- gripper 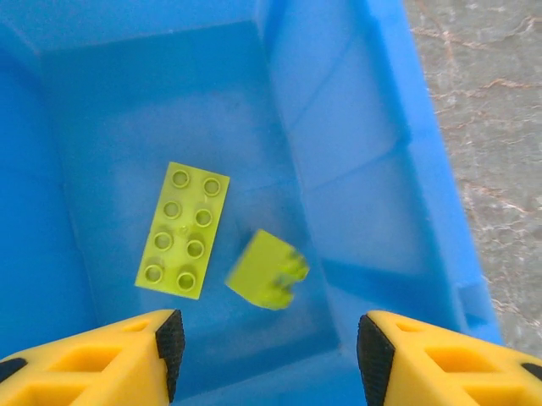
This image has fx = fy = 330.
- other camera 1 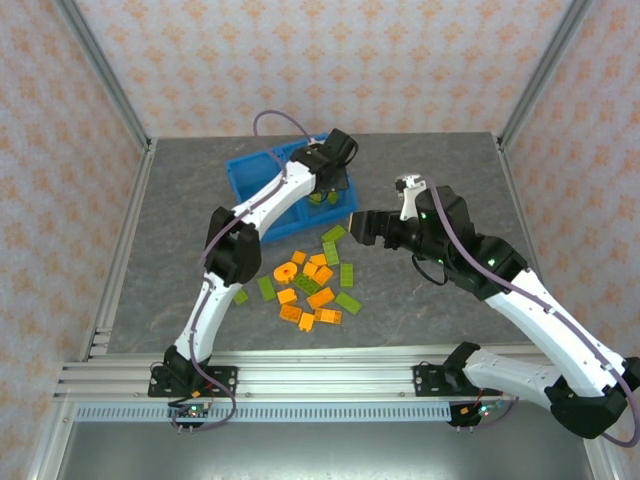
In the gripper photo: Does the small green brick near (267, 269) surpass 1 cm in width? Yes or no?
yes

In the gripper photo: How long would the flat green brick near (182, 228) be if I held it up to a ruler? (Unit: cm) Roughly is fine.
6

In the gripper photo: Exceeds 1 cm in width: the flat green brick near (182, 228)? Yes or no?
yes

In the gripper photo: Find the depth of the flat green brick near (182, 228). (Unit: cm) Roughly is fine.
17

